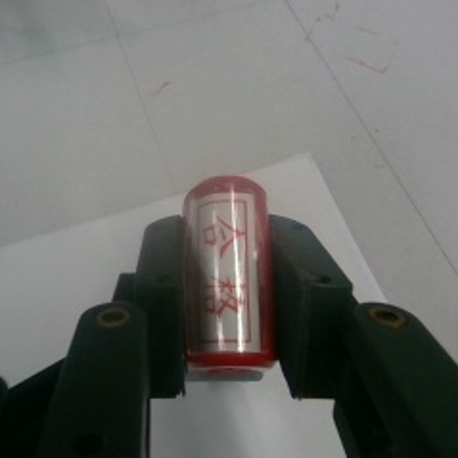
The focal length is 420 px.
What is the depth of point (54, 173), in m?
0.179
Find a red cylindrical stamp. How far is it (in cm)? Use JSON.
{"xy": [227, 276], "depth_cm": 9.0}
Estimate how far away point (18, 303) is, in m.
0.154
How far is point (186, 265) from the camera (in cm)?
9.5
